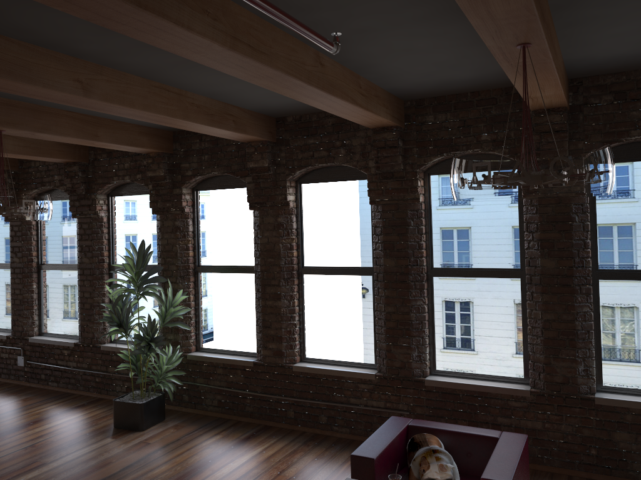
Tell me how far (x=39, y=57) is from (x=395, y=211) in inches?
132

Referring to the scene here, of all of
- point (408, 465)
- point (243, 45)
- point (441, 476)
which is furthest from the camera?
point (408, 465)

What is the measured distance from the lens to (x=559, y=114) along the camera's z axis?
4605 millimetres

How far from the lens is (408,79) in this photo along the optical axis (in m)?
4.61

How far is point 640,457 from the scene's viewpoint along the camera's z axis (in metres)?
4.51

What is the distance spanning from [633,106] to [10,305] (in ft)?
27.6

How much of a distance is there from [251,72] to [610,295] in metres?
3.60

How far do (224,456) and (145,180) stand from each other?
344 cm

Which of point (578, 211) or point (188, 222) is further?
point (188, 222)

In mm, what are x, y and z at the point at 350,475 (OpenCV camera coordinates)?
(260, 2286, 4840)

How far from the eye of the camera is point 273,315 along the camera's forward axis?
241 inches

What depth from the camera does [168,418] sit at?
644 centimetres

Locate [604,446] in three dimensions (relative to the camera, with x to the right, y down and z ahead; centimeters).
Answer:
(238, 195, 465)

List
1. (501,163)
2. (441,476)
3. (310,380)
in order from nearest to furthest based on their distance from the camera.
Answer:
(501,163) < (441,476) < (310,380)

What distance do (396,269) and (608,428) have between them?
2.24 m

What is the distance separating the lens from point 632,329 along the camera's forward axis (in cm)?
470

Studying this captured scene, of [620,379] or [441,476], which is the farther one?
[620,379]

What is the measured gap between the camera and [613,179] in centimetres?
268

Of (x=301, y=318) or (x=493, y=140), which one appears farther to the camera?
(x=301, y=318)

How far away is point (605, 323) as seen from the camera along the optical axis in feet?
15.7

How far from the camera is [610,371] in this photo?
188 inches

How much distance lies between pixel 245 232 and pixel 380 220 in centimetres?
178

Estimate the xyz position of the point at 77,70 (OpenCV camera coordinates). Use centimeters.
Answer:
(-166, -98, 379)
